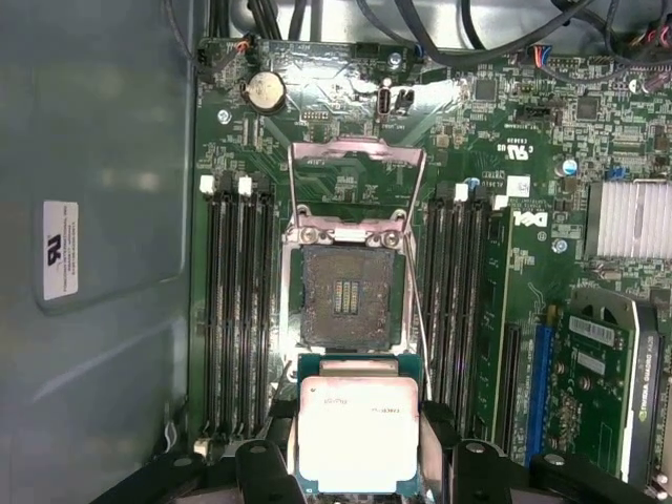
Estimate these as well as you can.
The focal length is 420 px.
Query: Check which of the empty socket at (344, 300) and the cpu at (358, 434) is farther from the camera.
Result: the empty socket
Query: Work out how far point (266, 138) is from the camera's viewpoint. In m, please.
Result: 0.237 m
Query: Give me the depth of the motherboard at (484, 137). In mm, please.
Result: 236 mm
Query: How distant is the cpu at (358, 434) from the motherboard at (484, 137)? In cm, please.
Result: 17.8 cm
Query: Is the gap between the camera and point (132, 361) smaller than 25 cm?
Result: yes
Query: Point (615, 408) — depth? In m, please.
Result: 0.176 m
